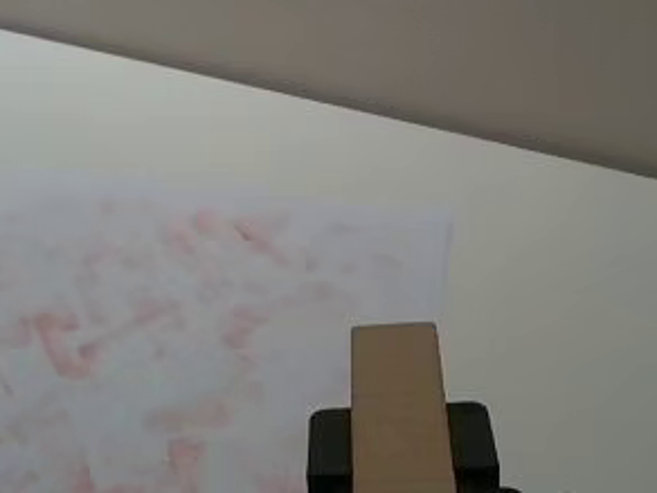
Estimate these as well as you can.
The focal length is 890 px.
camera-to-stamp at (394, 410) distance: 159 mm
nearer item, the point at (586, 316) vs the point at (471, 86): the point at (586, 316)
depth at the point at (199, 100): 511 mm
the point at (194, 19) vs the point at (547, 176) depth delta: 81 mm
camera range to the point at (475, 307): 360 mm
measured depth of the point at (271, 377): 321 mm
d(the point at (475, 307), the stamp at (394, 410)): 206 mm
